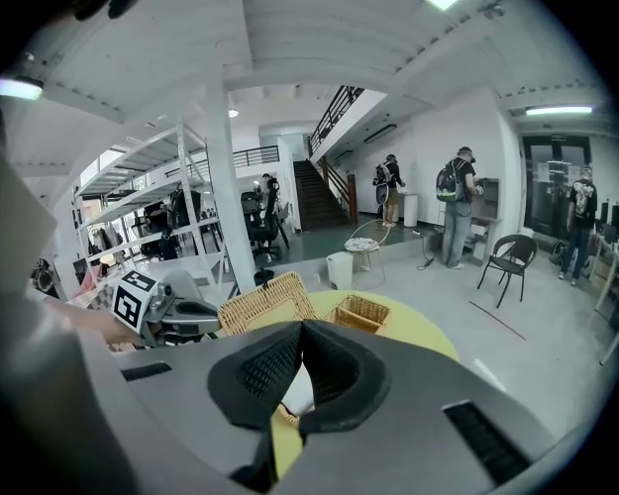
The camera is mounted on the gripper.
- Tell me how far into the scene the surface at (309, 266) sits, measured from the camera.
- approximately 1.99 m
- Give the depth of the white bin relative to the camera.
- approximately 1.61 m
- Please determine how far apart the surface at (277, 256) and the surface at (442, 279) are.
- approximately 2.31 m
